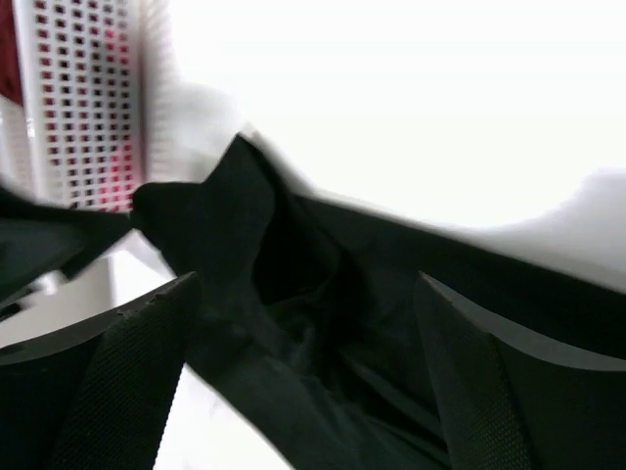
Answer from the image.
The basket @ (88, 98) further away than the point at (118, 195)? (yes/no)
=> no
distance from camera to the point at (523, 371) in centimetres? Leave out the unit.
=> 7.0
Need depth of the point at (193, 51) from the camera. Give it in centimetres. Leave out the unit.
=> 30.9
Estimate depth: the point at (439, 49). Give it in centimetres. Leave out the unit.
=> 16.5
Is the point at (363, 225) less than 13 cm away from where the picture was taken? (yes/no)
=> no
